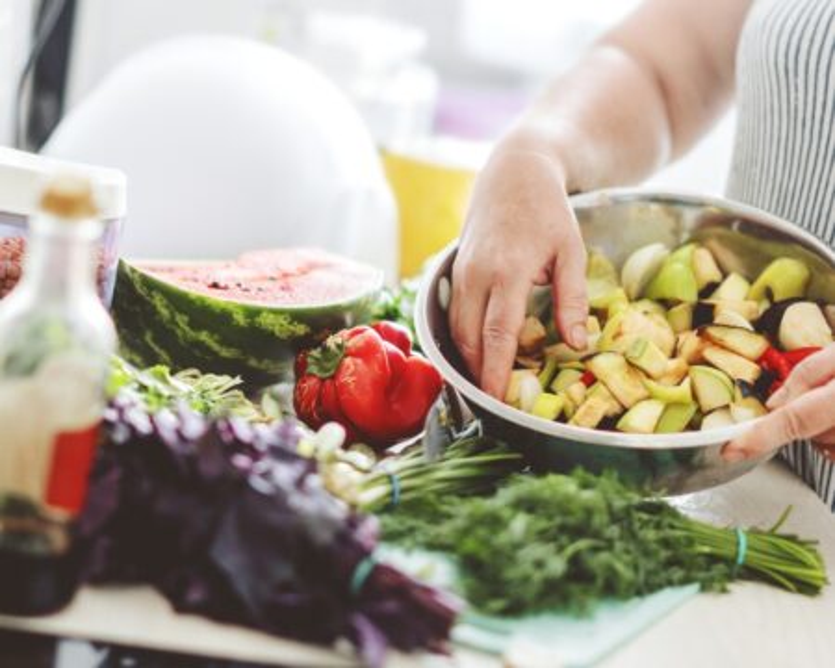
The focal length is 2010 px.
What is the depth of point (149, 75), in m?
1.90
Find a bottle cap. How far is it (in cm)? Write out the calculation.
Location: (69, 199)
Endpoints: (43, 193), (95, 205)
Size in pixels = sqrt((95 - 43)**2 + (205 - 193)**2) = 53 px
True size ~ 2.8 cm
Distance from the camera = focal length * true size / size in pixels = 2010 * 2.8 / 53 = 106.2 cm
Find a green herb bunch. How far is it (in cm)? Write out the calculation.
Location: (590, 546)
Endpoints: (386, 531), (821, 561)
Size in pixels = sqrt((821 - 386)**2 + (561 - 531)**2) = 436 px
True size ~ 26.1 cm
Distance from the camera = focal length * true size / size in pixels = 2010 * 26.1 / 436 = 120.3 cm
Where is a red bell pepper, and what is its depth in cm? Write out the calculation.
Location: (366, 385)
Endpoints: (297, 379), (440, 388)
Size in pixels = sqrt((440 - 297)**2 + (388 - 379)**2) = 143 px
True size ~ 10.3 cm
Distance from the camera = focal length * true size / size in pixels = 2010 * 10.3 / 143 = 144.8 cm
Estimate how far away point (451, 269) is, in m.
1.43
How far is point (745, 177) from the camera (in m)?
1.59
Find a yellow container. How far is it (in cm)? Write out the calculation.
Location: (427, 203)
Endpoints: (416, 273), (431, 151)
Size in pixels = sqrt((431 - 416)**2 + (273 - 151)**2) = 123 px
True size ~ 12.9 cm
Distance from the camera = focal length * true size / size in pixels = 2010 * 12.9 / 123 = 210.8 cm
